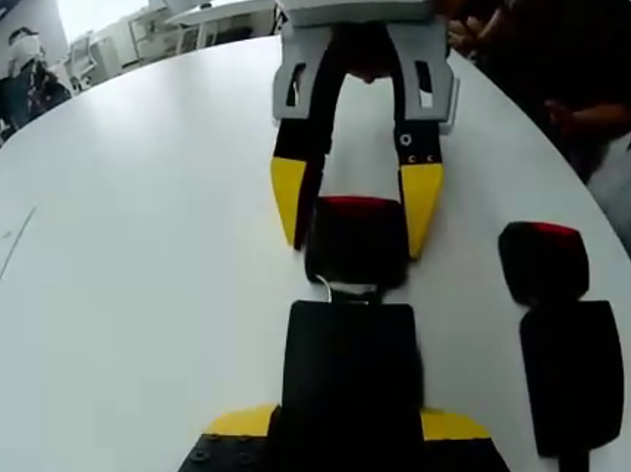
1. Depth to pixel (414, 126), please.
Approximately 14.3 centimeters.
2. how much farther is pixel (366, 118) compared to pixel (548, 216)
Approximately 8.5 centimeters.
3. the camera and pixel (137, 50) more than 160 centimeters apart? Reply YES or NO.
YES.
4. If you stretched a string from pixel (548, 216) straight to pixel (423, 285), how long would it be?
Approximately 12.4 centimeters.
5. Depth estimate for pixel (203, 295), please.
Approximately 16.2 centimeters.
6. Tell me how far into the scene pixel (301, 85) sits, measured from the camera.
Approximately 15.9 centimeters.
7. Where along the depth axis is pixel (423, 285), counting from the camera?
Approximately 15.6 centimeters.
